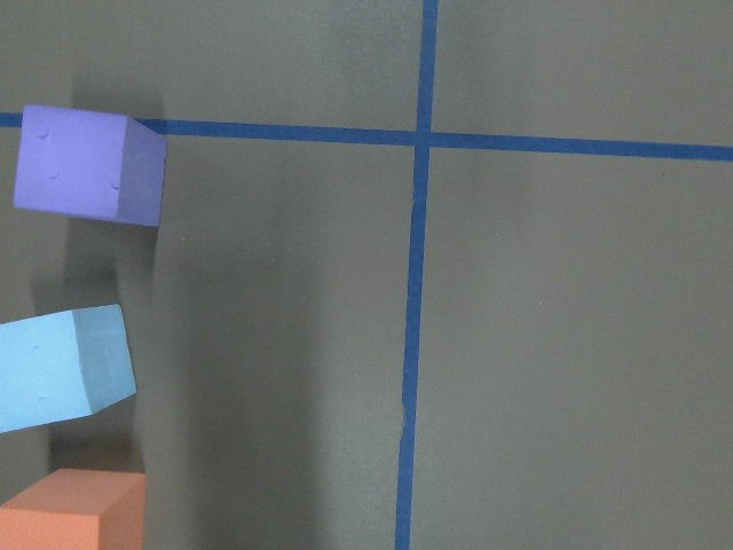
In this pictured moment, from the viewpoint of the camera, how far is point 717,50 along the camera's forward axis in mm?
358

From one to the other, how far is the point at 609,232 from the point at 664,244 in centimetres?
3.8

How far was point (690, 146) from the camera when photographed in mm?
358

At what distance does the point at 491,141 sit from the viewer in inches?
14.16

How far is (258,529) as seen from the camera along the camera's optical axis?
0.363 meters

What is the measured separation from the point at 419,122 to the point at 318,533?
0.290 metres

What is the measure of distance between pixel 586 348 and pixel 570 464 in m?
0.080

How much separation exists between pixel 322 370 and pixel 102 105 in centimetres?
23.7

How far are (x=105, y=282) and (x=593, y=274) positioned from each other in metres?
0.334

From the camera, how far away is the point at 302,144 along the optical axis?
0.361 m

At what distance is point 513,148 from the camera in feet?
1.180

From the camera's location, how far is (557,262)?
14.16 inches

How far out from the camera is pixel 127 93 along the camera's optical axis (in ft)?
1.191

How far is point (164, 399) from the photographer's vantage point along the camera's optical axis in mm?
364

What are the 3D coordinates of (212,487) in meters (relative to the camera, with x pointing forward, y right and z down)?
(0.363, -0.106, 0.148)

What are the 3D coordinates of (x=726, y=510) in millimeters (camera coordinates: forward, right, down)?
(358, 245, 162)

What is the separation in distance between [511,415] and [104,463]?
0.925 ft

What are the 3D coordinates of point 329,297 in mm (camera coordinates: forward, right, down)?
(361, -26, 17)
